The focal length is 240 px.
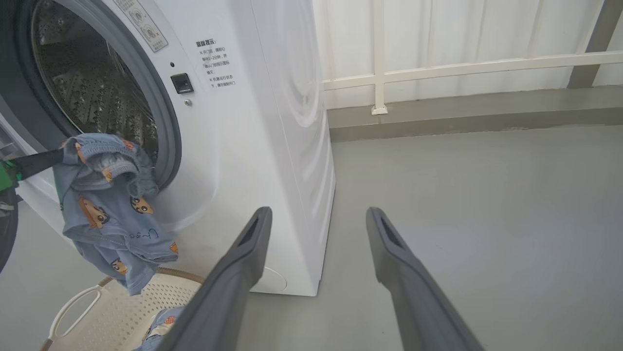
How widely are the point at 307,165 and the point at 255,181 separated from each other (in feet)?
0.478

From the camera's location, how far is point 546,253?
482 millimetres

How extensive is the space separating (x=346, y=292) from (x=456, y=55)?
0.987 meters

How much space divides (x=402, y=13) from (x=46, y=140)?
43.05 inches

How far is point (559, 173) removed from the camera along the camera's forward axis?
0.663 metres

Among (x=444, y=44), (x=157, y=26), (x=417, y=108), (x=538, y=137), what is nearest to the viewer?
(x=157, y=26)

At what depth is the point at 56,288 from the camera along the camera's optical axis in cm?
67.1

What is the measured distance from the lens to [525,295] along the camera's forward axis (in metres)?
0.427

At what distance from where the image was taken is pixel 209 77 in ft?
0.828

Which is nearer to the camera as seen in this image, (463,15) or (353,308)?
(353,308)

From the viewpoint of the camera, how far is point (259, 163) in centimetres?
30.7

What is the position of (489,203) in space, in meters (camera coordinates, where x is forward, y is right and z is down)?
(0.629, 0.478, 0.077)

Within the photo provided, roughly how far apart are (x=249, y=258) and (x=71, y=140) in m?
0.367

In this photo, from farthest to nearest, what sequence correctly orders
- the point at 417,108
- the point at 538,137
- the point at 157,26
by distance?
the point at 417,108 → the point at 538,137 → the point at 157,26

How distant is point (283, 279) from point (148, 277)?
229 mm

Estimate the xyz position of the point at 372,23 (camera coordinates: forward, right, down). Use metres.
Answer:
(0.902, 0.233, -0.579)

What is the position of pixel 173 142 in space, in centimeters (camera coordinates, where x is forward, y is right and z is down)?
(33.4, -19.5, -4.6)

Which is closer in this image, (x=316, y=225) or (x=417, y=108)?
(x=316, y=225)

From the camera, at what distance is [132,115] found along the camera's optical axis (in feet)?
2.145

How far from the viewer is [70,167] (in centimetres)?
29.5

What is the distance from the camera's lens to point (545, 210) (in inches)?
22.42

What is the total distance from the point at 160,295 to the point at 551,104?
1.414m

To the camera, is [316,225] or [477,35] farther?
[477,35]
